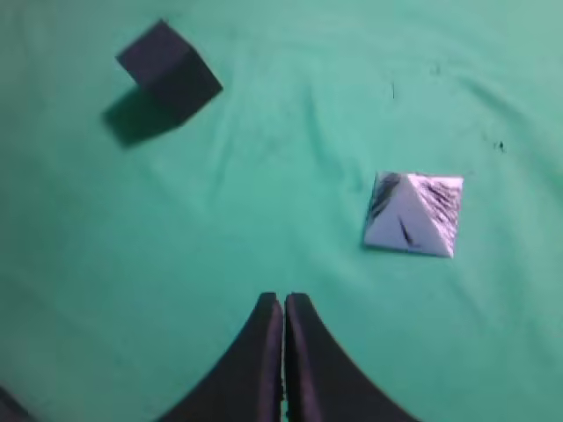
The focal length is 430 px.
### Using the pyramid at pixel 413,211 as the origin, is the cube at pixel 163,63 up or down along the image's vertical axis?
up

### Assuming the camera doesn't move, which way should the cube at pixel 163,63 be pushed sideways so it sits in the horizontal centre of the image?
right

### Is the cube at pixel 163,63 narrow enough for fingers limited to a 3 centimetres opening? Write 1 for yes and 0 for no.
0

### Going by the photo, to move the pyramid at pixel 413,211 to where the cube at pixel 163,63 is, would you go right or left?
left

